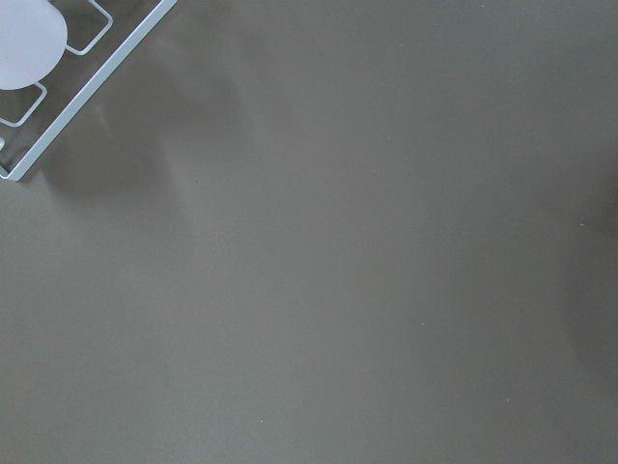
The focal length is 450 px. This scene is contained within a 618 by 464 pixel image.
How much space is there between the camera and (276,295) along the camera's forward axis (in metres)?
0.40

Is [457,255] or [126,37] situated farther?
[126,37]

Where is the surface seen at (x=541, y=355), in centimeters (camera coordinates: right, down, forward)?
(19.3, 10.1, 37.2)

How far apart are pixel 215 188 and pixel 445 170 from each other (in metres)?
0.20

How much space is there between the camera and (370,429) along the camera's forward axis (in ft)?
1.27

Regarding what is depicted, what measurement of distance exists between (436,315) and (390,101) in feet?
0.62

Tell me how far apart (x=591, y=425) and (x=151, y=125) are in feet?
1.51

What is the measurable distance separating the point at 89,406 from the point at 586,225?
1.529 ft

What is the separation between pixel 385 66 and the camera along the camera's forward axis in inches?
15.38

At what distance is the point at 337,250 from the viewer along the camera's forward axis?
0.39 metres

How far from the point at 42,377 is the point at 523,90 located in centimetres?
50.4

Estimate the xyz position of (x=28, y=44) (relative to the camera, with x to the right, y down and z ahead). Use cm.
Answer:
(-19.9, -13.4, 31.6)

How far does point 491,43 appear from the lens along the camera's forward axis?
381mm

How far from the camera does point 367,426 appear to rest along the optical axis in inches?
15.21

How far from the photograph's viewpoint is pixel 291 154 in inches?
15.67

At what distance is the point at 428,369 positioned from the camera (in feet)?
1.25

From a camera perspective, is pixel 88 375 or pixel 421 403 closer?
pixel 421 403

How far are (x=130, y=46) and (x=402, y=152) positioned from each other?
0.869ft

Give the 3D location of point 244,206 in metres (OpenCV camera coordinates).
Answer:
(-0.058, -0.025, 0.402)

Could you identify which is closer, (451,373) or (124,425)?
(451,373)

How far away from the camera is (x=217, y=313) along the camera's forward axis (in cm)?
40.2
